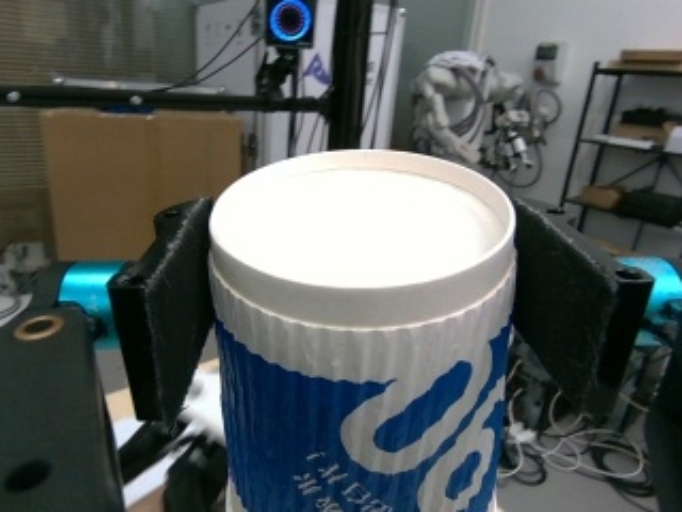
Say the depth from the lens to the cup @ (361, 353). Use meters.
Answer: ~0.076 m
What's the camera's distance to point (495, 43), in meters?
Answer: ~3.384 m
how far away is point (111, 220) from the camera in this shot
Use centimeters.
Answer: ~175.0 cm
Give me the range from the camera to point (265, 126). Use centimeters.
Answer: ~189.2 cm
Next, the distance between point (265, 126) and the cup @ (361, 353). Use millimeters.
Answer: ~1923 mm
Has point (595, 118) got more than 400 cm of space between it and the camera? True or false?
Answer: false
